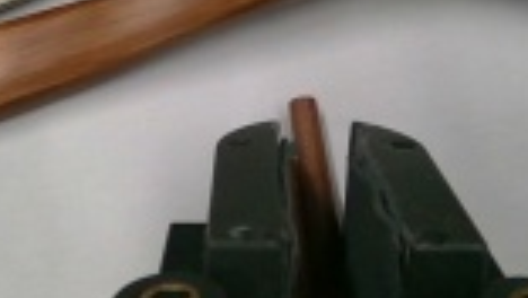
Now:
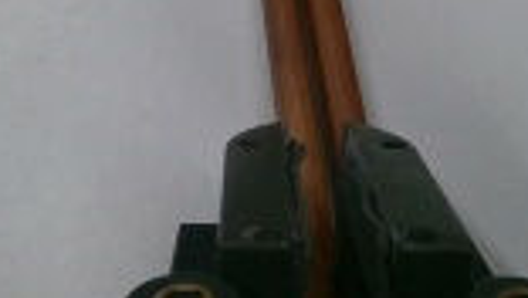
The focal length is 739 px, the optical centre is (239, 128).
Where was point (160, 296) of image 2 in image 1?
on the gripper
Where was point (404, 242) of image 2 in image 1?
on the gripper
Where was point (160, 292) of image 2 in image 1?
on the gripper
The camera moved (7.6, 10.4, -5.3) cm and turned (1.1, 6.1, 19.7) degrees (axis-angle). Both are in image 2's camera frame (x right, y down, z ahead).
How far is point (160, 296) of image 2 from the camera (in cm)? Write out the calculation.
Same point in image 1: it moves with the camera, so can't triangulate
Depth by eye ≈ 6.6 cm
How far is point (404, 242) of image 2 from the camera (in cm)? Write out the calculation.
Same point in image 1: it moves with the camera, so can't triangulate
Depth by eye ≈ 7.0 cm
